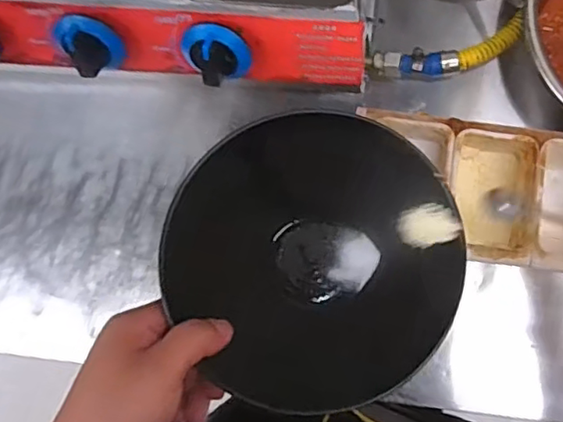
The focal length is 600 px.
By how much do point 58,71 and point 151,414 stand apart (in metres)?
0.41

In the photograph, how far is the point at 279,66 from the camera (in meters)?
0.53

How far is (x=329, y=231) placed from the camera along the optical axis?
0.47 m

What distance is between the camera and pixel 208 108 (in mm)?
589

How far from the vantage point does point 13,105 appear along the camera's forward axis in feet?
2.13

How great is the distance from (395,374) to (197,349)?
5.01 inches

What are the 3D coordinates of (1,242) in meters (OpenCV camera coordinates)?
(-0.251, 0.026, 0.625)

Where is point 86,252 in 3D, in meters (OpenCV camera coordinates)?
(-0.171, 0.035, 0.599)

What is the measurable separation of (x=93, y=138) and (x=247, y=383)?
0.29 meters

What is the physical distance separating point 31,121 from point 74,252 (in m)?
0.14

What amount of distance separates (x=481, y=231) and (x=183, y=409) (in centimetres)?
26.4

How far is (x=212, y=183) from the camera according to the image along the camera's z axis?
42.3 centimetres

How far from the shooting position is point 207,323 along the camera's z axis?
396mm

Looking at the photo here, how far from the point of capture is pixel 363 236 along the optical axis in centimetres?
46.5

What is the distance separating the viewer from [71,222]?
1.987 ft

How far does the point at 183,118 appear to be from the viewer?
1.934 feet

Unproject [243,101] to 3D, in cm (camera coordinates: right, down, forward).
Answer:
(-3.3, -10.8, 59.4)
